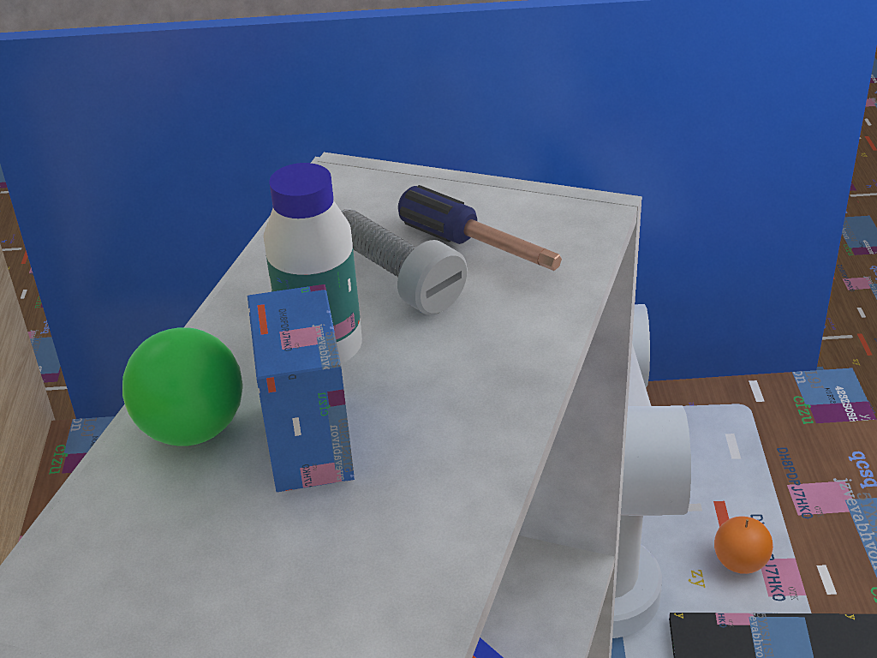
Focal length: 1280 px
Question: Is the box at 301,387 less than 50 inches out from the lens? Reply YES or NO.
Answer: YES

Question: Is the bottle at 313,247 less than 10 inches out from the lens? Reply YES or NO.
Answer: NO

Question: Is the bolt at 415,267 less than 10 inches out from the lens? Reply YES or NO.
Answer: NO

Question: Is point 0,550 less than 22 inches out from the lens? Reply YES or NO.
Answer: NO

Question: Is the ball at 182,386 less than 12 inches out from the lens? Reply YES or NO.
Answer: NO

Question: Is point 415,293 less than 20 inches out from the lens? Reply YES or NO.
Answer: NO

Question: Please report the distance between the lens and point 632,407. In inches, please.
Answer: About 42.4 inches.

